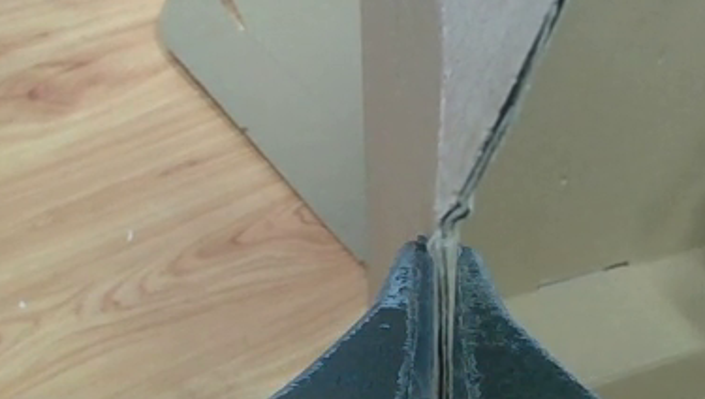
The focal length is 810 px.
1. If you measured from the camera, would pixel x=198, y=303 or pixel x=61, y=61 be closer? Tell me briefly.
pixel x=198, y=303
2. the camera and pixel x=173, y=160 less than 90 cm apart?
yes
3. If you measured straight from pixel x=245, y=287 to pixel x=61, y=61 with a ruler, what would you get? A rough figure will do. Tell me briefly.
Somewhere around 23 cm.
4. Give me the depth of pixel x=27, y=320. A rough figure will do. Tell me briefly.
It's about 43 cm away.
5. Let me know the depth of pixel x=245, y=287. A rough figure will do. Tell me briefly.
It's roughly 45 cm from the lens.
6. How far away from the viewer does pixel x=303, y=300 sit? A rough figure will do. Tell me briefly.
44 cm or so.
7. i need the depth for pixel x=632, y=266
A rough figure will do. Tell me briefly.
It's roughly 45 cm from the lens.
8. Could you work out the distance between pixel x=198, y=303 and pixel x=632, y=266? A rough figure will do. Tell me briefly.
Approximately 24 cm.
